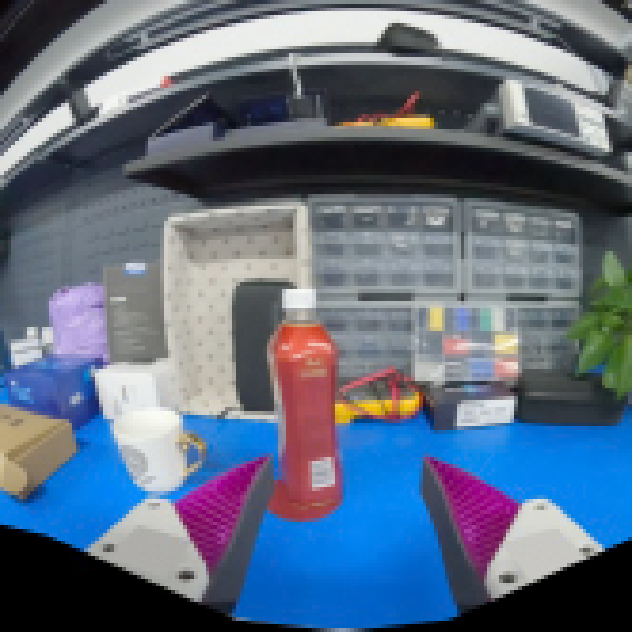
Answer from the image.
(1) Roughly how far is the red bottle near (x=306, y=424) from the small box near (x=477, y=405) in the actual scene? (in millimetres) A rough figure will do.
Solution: about 303 millimeters
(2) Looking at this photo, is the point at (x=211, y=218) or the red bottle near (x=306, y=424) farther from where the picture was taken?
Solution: the point at (x=211, y=218)
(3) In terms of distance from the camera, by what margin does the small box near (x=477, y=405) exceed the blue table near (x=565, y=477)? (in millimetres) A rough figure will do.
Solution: about 175 millimeters
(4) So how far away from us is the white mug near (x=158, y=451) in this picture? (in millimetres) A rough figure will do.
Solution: about 305 millimeters
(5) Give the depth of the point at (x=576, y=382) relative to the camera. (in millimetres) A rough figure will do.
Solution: about 419 millimeters
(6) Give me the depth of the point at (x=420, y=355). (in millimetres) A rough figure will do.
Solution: about 529 millimeters
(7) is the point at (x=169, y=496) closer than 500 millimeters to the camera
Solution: yes
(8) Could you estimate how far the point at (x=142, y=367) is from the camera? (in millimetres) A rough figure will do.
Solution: about 547 millimeters
